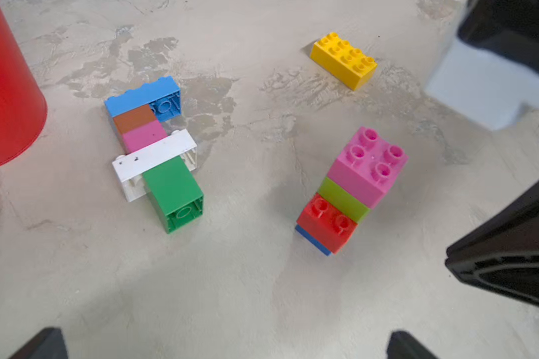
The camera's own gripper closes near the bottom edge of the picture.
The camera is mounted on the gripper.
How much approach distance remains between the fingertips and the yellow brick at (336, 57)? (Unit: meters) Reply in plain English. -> The approach-axis offset between the TCP and the yellow brick at (336, 57) is 0.307m.
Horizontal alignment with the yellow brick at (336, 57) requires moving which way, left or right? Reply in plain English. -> Compared with the jaws, the yellow brick at (336, 57) is off to the right.
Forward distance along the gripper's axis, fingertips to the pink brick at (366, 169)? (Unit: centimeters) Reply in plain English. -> Along where the gripper points, the separation between its tips and the pink brick at (366, 169) is 11.6cm.
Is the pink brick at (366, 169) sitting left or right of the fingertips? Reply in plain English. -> Relative to the end effector, the pink brick at (366, 169) falls on the right.
